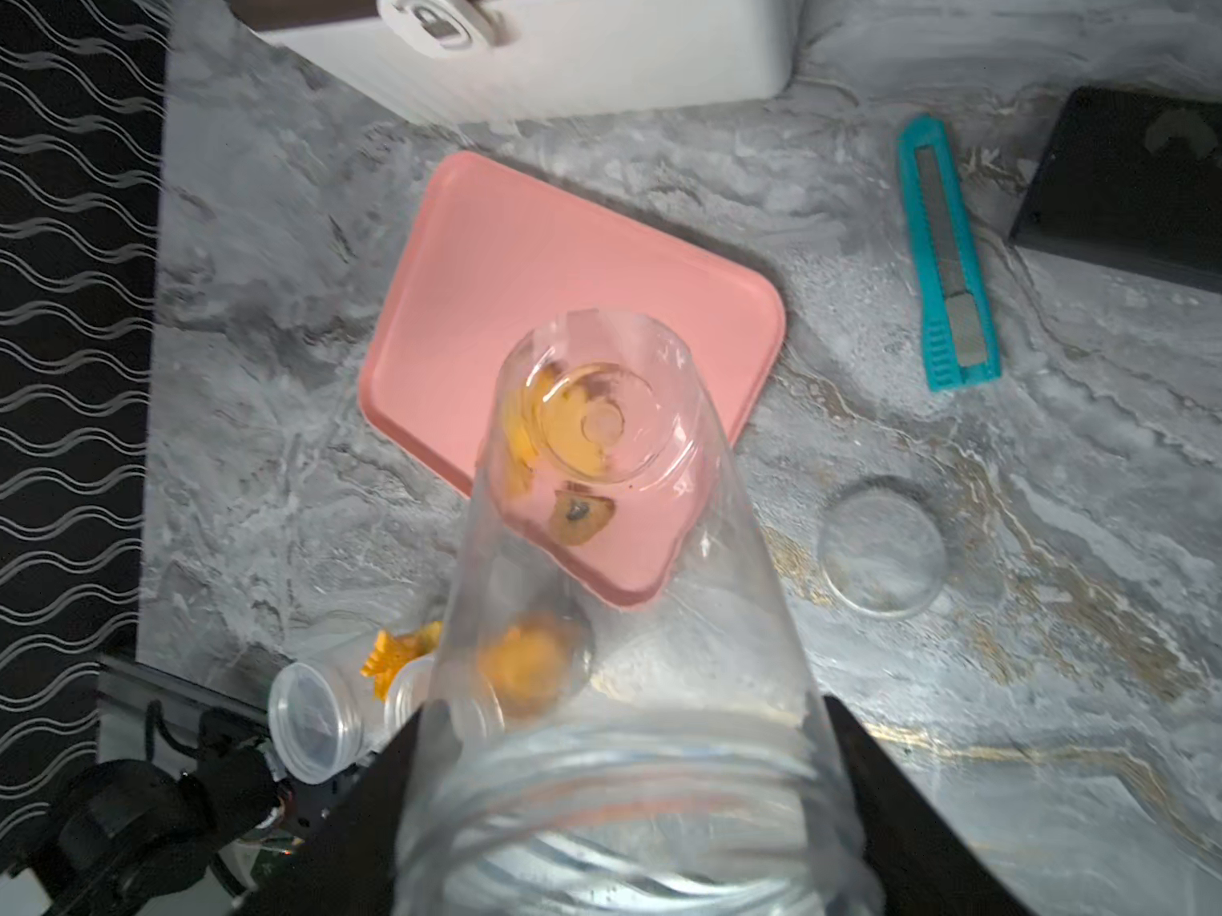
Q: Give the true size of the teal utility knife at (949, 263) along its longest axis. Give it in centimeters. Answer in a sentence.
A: In the real world, the longest dimension of the teal utility knife at (949, 263) is about 14.3 centimeters.
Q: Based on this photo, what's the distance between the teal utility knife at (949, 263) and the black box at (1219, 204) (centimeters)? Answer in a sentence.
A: distance from the teal utility knife at (949, 263) to the black box at (1219, 204) is roughly 10.3 centimeters
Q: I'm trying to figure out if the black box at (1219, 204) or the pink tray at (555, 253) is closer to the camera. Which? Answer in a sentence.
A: In the depth comparison of the black box at (1219, 204) and the pink tray at (555, 253), the closer one is the black box.
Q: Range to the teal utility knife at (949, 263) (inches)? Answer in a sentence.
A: The teal utility knife at (949, 263) appears at a camera distance of 11.4 inches.
